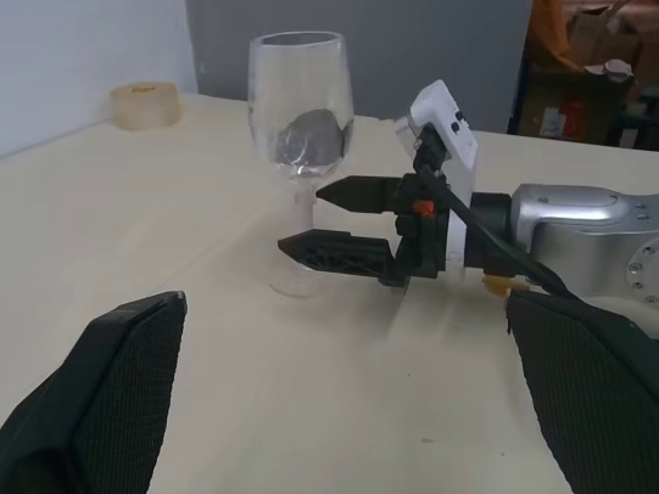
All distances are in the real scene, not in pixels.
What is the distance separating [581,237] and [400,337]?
12.6 cm

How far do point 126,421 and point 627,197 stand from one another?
28.7 centimetres

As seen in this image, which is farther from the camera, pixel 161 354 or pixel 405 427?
pixel 405 427

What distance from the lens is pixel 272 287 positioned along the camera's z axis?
1.229ft

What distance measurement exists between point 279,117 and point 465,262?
0.467 ft

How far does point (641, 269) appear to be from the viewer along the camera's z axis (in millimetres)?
257

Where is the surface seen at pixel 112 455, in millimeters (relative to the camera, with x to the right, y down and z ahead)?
(-30, 29, 65)

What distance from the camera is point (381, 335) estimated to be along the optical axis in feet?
1.07

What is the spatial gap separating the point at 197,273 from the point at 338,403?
0.18 metres

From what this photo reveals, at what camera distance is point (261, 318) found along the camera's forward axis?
13.54 inches

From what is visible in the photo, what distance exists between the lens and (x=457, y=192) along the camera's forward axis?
0.27 meters

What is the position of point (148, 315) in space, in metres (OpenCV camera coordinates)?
(-0.032, 0.012, 0.083)

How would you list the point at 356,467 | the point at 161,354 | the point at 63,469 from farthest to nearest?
the point at 356,467, the point at 161,354, the point at 63,469

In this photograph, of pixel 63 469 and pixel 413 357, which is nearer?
pixel 63 469

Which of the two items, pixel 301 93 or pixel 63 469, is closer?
pixel 63 469

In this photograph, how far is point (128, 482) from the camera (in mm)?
70

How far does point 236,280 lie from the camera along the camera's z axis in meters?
0.38

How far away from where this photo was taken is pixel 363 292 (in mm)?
367

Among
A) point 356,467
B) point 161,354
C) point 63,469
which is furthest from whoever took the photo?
point 356,467

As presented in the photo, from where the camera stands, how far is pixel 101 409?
0.206 feet

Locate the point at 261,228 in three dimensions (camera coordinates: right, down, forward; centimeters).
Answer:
(-6.5, -1.8, 45.7)

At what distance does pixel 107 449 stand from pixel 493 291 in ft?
1.09

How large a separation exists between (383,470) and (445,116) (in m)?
0.19
